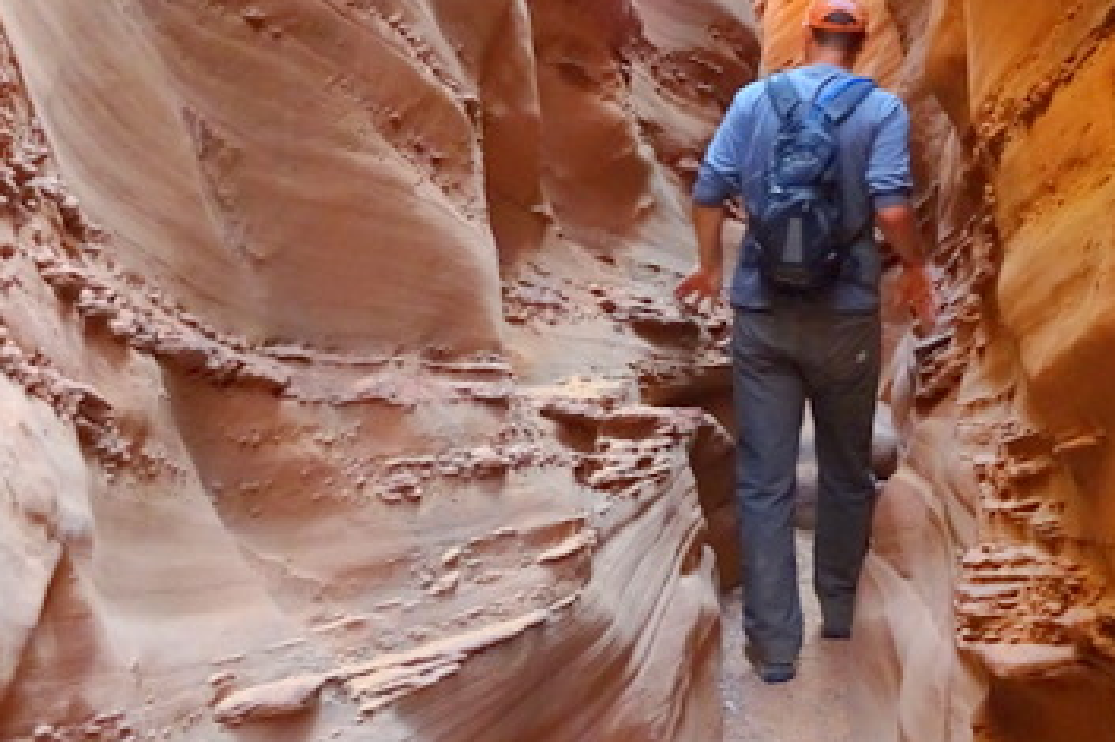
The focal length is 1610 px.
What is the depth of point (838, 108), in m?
4.15
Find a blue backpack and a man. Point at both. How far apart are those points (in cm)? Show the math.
Blue backpack: at (807, 191), depth ≈ 407.6 cm
Man: at (807, 329), depth ≈ 421.0 cm
Difference across the image ≈ 36.2 cm
Depth difference = 421.0 − 407.6 = 13.4 cm
Total distance = √(difference across the image² + depth difference²) = √(36.2² + 13.4²) = 38.6 cm
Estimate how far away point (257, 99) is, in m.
2.68
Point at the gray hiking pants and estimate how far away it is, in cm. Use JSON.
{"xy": [769, 462], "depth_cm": 419.3}
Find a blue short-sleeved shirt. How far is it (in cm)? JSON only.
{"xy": [860, 181], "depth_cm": 412.5}
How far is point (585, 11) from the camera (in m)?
4.83
